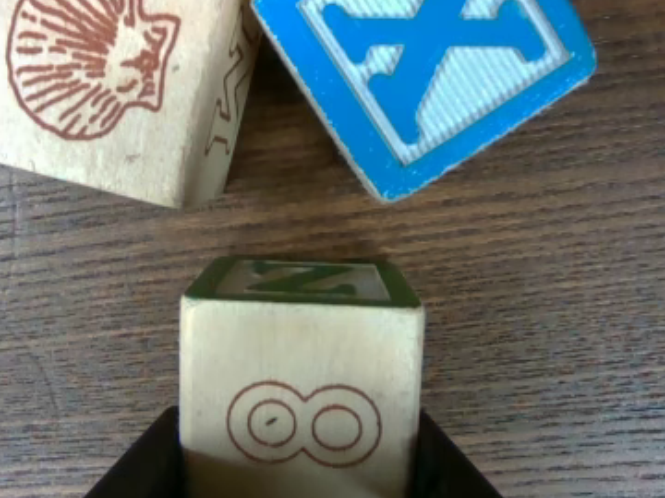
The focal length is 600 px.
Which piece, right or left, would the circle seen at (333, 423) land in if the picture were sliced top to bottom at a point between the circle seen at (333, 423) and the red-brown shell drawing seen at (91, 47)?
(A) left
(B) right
B

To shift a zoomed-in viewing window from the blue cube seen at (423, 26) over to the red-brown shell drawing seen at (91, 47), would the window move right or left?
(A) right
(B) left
B

